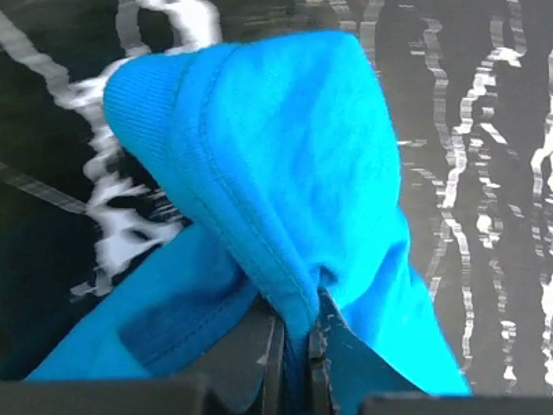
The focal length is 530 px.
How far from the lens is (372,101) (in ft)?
0.44

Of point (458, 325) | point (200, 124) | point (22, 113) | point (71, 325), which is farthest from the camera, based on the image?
point (458, 325)

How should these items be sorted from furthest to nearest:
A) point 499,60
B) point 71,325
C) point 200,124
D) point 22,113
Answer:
1. point 499,60
2. point 71,325
3. point 22,113
4. point 200,124

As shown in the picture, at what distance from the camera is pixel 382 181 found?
13.8 cm

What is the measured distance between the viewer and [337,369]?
85 millimetres

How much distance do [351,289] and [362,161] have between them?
3.2 centimetres

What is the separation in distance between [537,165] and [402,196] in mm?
91

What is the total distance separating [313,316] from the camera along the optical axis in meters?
0.11

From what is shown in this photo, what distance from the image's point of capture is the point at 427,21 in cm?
21.5

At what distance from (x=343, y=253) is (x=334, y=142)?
27 mm

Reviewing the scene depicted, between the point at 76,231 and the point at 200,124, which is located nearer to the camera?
the point at 200,124

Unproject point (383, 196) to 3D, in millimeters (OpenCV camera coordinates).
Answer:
(28, -3, 138)

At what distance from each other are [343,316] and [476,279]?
0.19 m

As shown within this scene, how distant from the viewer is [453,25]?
8.74 inches

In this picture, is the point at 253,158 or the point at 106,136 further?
the point at 106,136

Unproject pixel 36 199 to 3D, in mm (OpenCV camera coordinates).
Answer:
(-73, -2, 164)

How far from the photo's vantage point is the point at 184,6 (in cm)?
17.1

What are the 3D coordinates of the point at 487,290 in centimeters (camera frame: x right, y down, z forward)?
(11.2, 4.4, 27.4)

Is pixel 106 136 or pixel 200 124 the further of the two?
pixel 106 136

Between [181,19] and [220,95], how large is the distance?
7.3 centimetres

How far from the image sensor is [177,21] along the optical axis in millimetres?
171

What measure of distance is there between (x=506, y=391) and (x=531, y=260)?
285 millimetres

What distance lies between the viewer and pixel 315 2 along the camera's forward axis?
191mm
